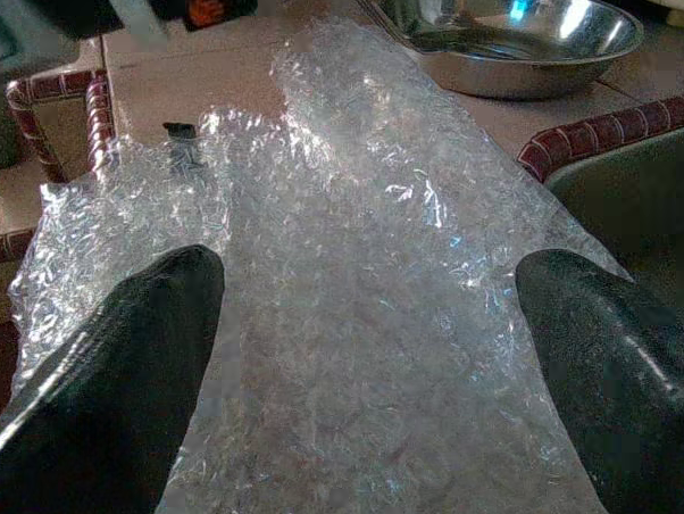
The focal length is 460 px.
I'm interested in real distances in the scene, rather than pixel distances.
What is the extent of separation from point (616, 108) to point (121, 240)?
0.903 ft

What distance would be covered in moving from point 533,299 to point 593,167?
200 mm

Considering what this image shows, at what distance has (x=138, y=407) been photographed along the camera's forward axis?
0.063 m

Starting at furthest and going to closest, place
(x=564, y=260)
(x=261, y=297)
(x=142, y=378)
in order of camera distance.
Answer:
(x=261, y=297) > (x=564, y=260) > (x=142, y=378)

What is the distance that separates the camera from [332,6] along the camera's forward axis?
415mm

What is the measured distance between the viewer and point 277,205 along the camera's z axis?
0.523 feet

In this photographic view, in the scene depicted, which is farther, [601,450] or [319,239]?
[319,239]

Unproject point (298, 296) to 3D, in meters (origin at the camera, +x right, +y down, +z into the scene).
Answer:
(-0.013, 0.011, 0.128)

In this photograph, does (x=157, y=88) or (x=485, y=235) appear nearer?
(x=485, y=235)

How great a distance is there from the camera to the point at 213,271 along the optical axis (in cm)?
9.2

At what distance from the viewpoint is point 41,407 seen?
54 mm

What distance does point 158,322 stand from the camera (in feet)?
0.227

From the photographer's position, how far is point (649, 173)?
0.276 metres

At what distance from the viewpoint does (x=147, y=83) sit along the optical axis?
0.314 metres

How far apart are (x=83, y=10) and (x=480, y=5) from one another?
29.3 centimetres

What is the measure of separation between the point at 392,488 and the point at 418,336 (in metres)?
0.036

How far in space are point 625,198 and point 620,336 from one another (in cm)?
26.1

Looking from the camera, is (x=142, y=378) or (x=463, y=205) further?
(x=463, y=205)

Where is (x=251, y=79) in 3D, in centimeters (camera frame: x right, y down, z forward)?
(-6.3, -12.4, 31.3)

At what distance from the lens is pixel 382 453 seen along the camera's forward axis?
0.312 ft

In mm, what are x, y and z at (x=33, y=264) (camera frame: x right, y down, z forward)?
(-102, 2, 149)

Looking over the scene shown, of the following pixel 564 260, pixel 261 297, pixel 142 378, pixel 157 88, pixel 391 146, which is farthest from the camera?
pixel 157 88

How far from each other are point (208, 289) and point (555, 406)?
0.236ft
